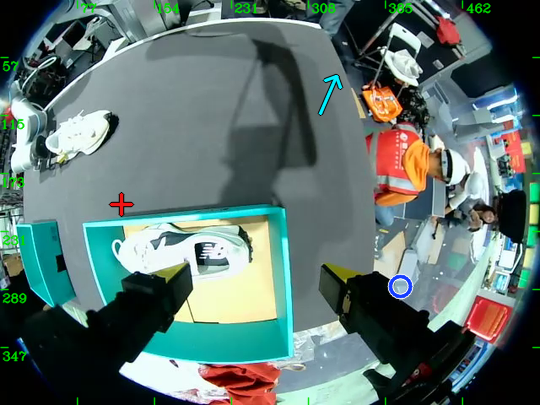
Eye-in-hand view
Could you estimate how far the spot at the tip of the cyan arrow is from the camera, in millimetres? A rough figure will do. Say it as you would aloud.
three hundred ninety-six millimetres
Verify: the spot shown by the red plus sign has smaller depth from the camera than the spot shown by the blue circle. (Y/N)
Y
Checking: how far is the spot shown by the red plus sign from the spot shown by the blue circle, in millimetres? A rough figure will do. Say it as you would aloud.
two thousand one hundred forty-one millimetres
